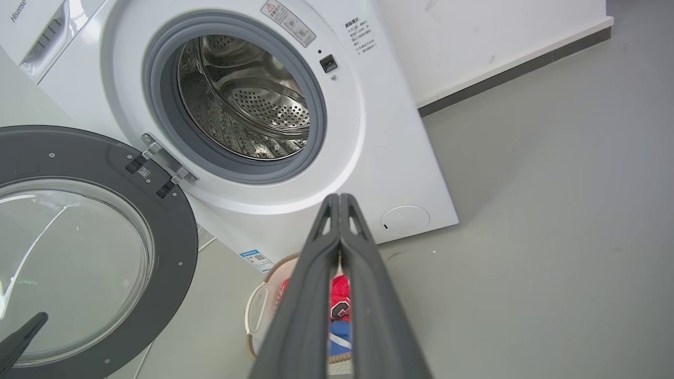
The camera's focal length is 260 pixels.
**Question:** At what distance from the camera does point (572,309) appear? I need it in cm. Round it.
**Answer:** 43 centimeters

**Question:** Is point (146,231) further back in the scene than point (466,23)? (yes/no)
**Answer:** no

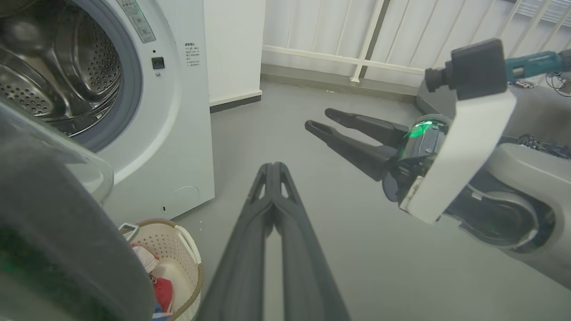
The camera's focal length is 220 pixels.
**Question:** At what distance from the camera does point (391,87) appear? I need it in cm. Round it.
**Answer:** 186 centimeters

**Question:** Is point (225,27) further back in the scene than point (475,253)? (yes/no)
**Answer:** yes

